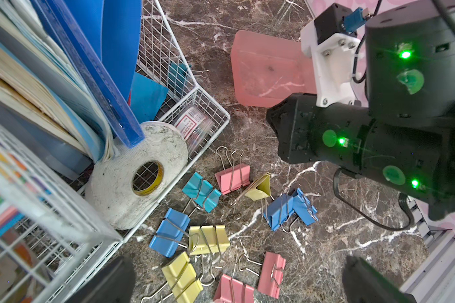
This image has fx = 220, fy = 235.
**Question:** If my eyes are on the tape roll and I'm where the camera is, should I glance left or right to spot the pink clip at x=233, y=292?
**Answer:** right

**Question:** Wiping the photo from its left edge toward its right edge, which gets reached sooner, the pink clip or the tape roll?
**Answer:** the tape roll

